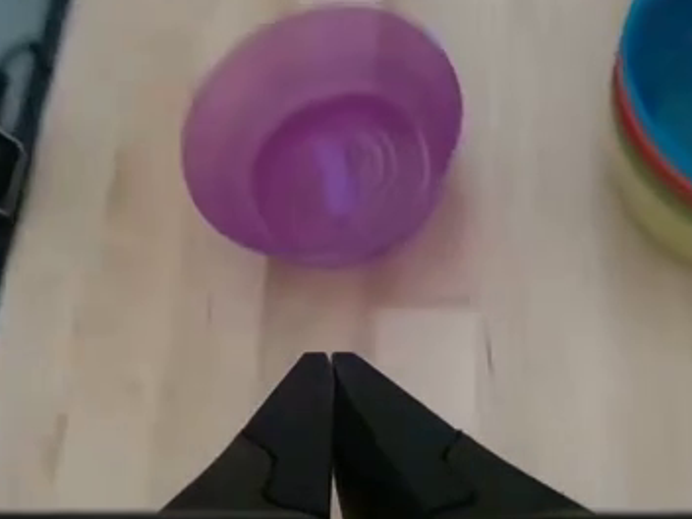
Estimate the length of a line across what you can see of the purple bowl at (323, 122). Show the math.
True size ≈ 11.5 cm
Opposite edges: (198, 90), (446, 172)
Size in the image = √((446 - 198)² + (172 - 90)²) = 261 px
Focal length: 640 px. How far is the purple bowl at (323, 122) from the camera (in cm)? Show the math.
Depth = focal length × true size / size in the image = 640 × 11.5 / 261 = 28.2 cm
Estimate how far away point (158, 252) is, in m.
0.312
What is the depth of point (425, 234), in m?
0.275
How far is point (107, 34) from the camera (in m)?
0.375
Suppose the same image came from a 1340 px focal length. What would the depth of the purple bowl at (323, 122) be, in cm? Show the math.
Depth = focal length × true size / size in the image = 1340 × 11.5 / 261 = 59.0 cm
